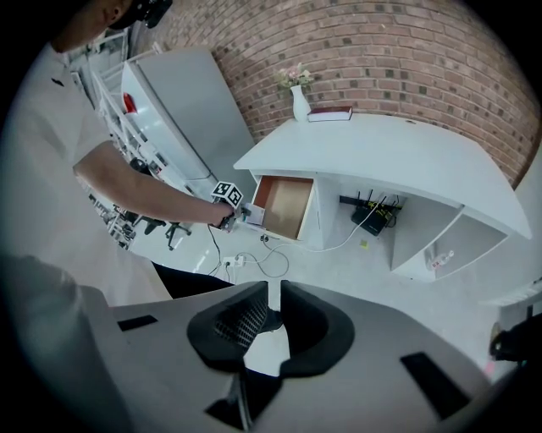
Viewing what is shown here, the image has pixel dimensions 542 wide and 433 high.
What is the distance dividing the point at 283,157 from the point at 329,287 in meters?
0.888

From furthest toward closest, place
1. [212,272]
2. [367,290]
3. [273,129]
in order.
1. [212,272]
2. [273,129]
3. [367,290]

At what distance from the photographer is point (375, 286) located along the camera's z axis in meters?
0.666

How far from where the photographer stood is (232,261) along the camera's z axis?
1192 mm

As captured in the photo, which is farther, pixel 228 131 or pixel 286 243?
pixel 286 243

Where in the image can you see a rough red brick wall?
(406,50)

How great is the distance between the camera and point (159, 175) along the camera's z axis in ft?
4.260

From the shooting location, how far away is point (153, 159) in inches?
34.59

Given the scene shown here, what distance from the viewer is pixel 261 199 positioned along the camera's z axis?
2.282ft

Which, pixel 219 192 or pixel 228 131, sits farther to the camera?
pixel 228 131

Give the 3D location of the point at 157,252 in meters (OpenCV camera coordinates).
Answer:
(-1.965, 0.662, 1.813)

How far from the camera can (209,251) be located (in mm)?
1401

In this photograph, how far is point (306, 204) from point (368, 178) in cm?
33.8

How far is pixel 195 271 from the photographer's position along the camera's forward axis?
4.262ft

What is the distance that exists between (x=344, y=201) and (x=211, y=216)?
3.837ft

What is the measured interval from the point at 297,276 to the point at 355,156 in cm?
88.6

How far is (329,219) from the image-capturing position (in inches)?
32.44

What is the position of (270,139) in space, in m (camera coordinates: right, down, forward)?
(0.010, -0.406, 0.632)
